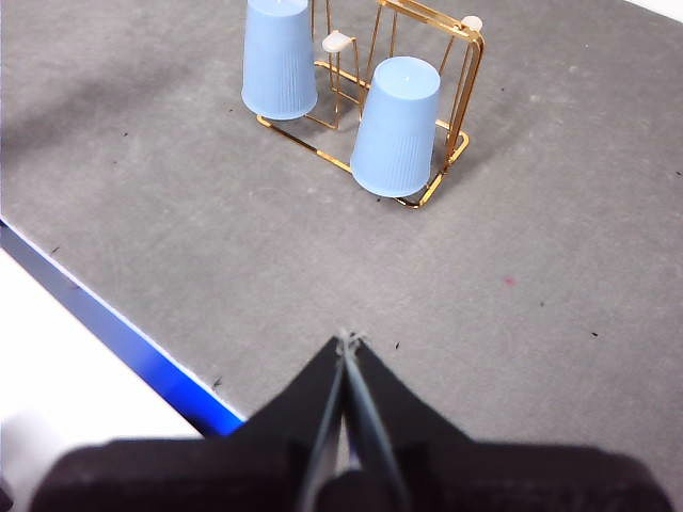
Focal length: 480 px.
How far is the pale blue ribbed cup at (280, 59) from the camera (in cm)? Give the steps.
Real span ≈ 6.7 cm
Edge pixels: (243, 59), (313, 59)
Span in pixels = 313 - 243 = 70 px
Depth = focal length × real span / span in pixels = 480 × 6.7 / 70 = 45.9 cm
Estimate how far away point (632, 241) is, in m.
0.504
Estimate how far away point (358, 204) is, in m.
0.515
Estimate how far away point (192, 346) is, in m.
0.433
